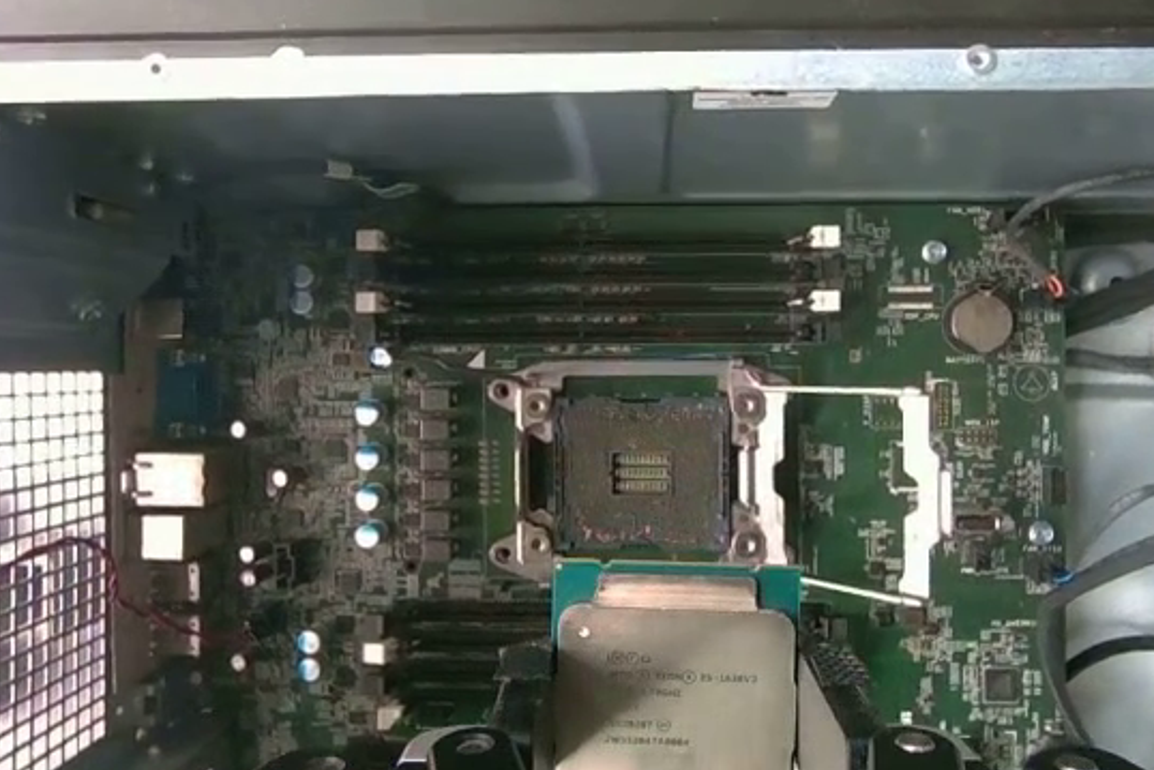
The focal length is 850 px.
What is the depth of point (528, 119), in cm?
19.9
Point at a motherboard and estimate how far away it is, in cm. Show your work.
Location: (472, 402)
Opposite edges: (248, 477), (1065, 489)
Size in the image = √((1065 - 248)² + (489 - 477)²) = 817 px
Actual size ≈ 27.8 cm
Distance = focal length · actual size / size in the image = 850 · 27.8 / 817 = 28.9 cm
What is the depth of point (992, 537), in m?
0.287
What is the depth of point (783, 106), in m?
0.185
